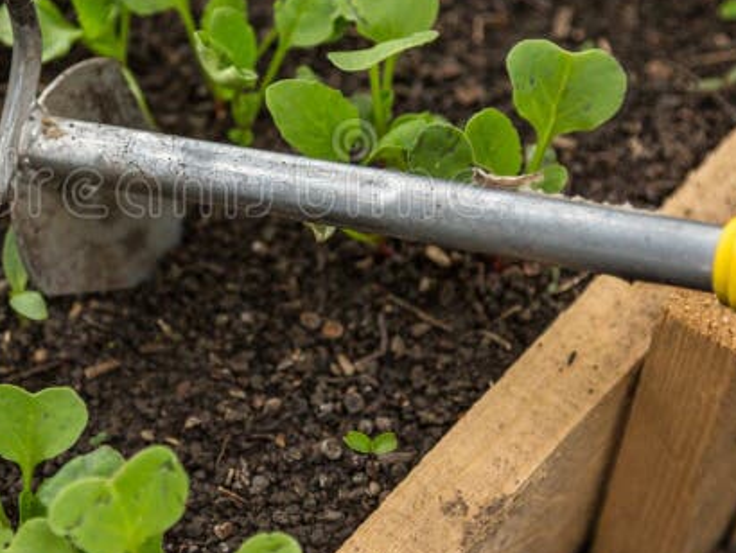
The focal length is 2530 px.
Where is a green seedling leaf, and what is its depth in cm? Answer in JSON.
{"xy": [122, 505], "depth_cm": 60.6}
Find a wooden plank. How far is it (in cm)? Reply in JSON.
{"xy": [692, 438], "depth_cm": 69.9}
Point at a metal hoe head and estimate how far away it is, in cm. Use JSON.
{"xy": [26, 191], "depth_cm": 70.1}
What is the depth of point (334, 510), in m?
0.681
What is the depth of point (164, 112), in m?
0.759
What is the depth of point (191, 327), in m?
0.721
